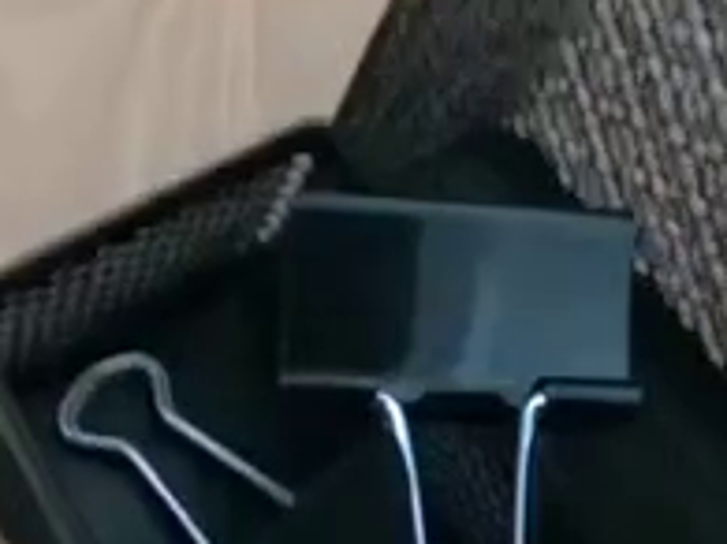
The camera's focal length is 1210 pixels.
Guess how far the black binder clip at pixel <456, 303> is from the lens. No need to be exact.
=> 11 cm
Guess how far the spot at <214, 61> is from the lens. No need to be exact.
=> 20 cm
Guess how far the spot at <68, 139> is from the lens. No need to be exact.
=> 18 cm
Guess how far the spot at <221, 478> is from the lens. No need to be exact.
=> 16 cm
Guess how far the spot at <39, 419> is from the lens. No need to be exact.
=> 15 cm
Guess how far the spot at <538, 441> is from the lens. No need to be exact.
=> 10 cm
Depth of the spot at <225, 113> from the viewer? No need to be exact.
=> 19 cm
